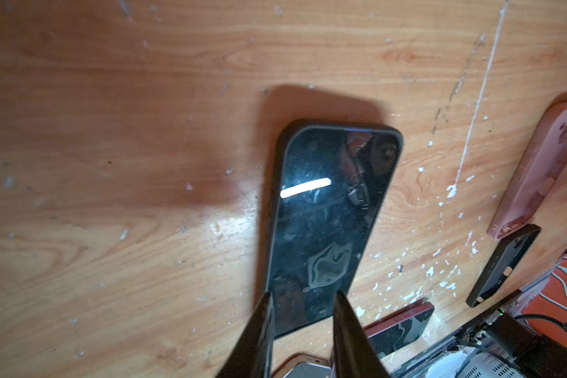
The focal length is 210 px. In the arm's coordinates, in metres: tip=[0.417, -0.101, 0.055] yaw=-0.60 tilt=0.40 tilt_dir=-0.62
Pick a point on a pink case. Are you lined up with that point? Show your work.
Pink case: pixel (528, 194)
Where the gripper would land: (276, 256)
Offset right in the picture ≈ 0.303 m
Offset up in the picture ≈ -0.034 m (measured in the arm's xy plane; from this camera angle, the point appears above the landing spot)
Picture right, in the arm's axes = (cos(yaw), sin(yaw)) = (cos(-0.60), sin(-0.60)) = (0.825, -0.565)
Picture up, in the arm's axes = (-sin(yaw), cos(yaw)) = (0.565, 0.825)
Move = offset right × picture right + offset up × picture up = 0.303 × (0.825, -0.565) + (-0.034) × (0.565, 0.825) = (0.231, -0.199) m
Goal = tip + move = (0.417, -0.101) + (0.231, -0.199) = (0.648, -0.300) m
Length of the move = √(0.231² + (-0.199)²) = 0.305 m
Lined up (within 0.02 m)? 0.305 ≥ 0.02, so no
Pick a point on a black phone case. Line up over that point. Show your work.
Black phone case: pixel (299, 125)
Where the gripper would land: (276, 256)
Offset right in the picture ≈ 0.014 m
Offset up in the picture ≈ 0.066 m
Picture right, in the arm's axes = (cos(yaw), sin(yaw)) = (cos(-0.60), sin(-0.60)) = (0.825, -0.565)
Picture up, in the arm's axes = (-sin(yaw), cos(yaw)) = (0.565, 0.825)
Move = offset right × picture right + offset up × picture up = 0.014 × (0.825, -0.565) + 0.066 × (0.565, 0.825) = (0.049, 0.047) m
Goal = tip + move = (0.417, -0.101) + (0.049, 0.047) = (0.466, -0.054) m
Length of the move = √(0.049² + 0.047²) = 0.068 m
Lined up to begin with (within 0.02 m)? 0.068 ≥ 0.02, so no
